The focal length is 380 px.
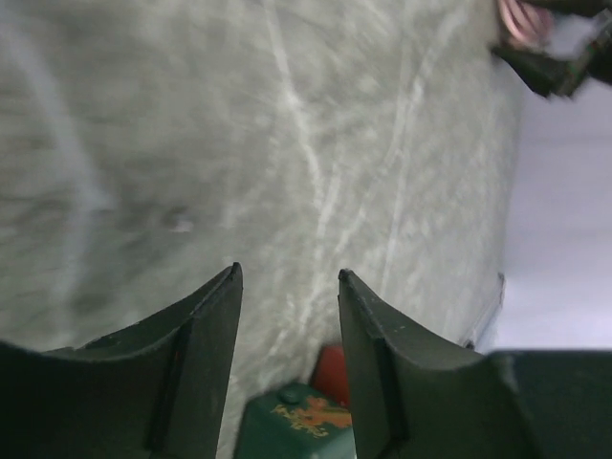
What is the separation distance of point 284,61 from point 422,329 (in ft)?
0.519

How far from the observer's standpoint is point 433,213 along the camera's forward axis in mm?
397

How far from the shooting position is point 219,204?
18.3 cm

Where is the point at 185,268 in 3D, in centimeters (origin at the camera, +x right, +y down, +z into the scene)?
(-5.6, 1.7, 17.6)

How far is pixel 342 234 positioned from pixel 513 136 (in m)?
0.460

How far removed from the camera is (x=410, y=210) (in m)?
0.351

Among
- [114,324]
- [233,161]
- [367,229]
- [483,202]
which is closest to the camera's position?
[114,324]

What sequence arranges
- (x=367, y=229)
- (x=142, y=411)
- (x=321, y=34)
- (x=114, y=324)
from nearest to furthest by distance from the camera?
(x=142, y=411)
(x=114, y=324)
(x=321, y=34)
(x=367, y=229)

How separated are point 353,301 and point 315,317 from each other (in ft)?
0.546

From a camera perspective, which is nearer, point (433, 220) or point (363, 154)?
point (363, 154)

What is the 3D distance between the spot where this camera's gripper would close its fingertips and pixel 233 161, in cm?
6.9

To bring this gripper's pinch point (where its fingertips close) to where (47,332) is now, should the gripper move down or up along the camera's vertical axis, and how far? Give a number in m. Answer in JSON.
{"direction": "down", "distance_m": 0.019}

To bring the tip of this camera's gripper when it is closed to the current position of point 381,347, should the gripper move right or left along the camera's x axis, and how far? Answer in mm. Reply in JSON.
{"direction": "right", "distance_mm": 21}

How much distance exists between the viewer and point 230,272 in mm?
135

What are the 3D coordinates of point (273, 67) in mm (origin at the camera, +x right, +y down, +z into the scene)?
(-16, -84, 190)

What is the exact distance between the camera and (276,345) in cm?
24.2

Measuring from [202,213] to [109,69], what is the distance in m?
0.070

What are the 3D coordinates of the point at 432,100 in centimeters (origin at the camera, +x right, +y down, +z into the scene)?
(11.5, -11.8, 33.5)

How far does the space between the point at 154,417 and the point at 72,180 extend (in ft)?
0.329

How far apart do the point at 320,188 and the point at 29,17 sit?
16.3 centimetres

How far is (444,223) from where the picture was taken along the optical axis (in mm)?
427

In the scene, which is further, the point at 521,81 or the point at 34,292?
the point at 521,81

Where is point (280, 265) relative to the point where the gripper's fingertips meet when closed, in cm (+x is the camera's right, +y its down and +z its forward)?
(-0.9, 0.3, 7.8)

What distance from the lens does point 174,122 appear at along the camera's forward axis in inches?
6.15

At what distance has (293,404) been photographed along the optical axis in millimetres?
236

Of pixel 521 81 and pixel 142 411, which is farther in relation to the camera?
pixel 521 81

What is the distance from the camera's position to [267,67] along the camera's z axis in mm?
187
